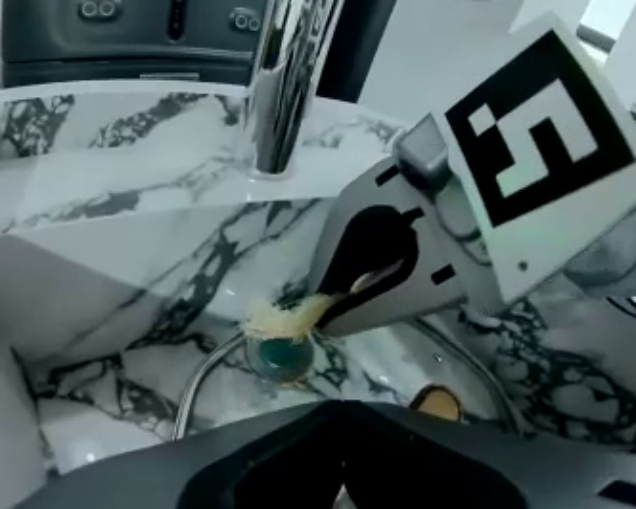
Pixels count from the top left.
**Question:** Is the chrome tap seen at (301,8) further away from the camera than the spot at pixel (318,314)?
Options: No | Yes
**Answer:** No

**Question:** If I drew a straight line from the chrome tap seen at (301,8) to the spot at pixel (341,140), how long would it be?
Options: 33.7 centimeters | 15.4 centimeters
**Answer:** 15.4 centimeters

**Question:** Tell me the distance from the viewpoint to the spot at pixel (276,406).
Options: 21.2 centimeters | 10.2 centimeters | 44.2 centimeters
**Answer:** 21.2 centimeters

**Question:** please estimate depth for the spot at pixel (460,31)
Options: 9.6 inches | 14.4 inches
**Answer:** 14.4 inches

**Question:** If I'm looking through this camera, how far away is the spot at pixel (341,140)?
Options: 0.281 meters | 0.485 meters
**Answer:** 0.281 meters

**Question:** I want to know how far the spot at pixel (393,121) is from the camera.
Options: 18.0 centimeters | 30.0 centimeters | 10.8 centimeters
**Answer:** 30.0 centimeters

